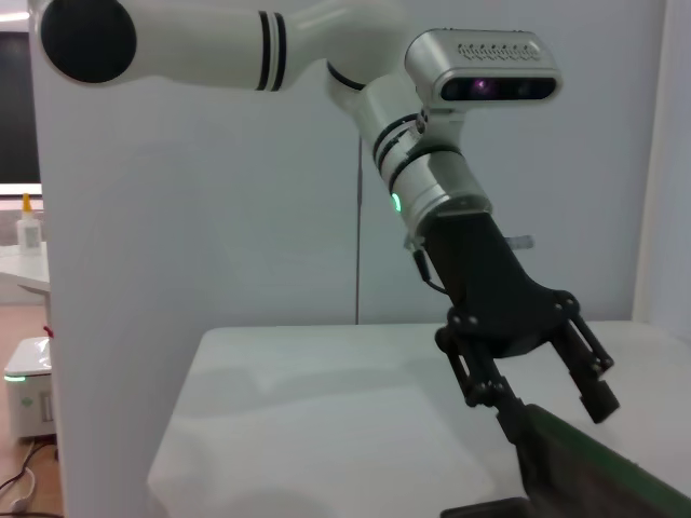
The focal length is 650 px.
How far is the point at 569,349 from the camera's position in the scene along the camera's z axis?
1.416ft

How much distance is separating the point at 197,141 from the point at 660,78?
625 mm

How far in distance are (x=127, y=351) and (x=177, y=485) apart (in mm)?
419

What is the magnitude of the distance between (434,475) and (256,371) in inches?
10.50

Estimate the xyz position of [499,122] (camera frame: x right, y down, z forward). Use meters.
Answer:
(0.196, -0.185, 0.878)

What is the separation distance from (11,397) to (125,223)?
4.310 feet

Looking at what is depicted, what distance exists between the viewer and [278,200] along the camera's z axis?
2.800 ft

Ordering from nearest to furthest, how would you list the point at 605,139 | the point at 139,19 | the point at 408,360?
the point at 139,19 < the point at 408,360 < the point at 605,139

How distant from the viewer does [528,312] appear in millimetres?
422

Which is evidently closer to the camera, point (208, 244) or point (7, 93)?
point (208, 244)

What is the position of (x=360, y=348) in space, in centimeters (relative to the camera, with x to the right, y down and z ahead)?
(0.9, 10.7, 80.1)

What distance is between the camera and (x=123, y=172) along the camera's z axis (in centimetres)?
81.0

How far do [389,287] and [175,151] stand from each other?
1.097 ft

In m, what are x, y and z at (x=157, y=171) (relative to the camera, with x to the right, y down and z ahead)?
(-0.244, -0.112, 0.818)

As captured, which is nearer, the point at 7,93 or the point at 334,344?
the point at 334,344

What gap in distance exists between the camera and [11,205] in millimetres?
2700

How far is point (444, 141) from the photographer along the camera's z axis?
49.1 centimetres

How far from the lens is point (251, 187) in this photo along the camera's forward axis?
84.3 centimetres

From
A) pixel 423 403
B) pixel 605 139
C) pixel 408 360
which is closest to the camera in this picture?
pixel 423 403

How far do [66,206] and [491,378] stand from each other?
60.9 cm

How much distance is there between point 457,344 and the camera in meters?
0.425

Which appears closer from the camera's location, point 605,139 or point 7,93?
point 605,139

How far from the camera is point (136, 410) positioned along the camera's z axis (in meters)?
0.875
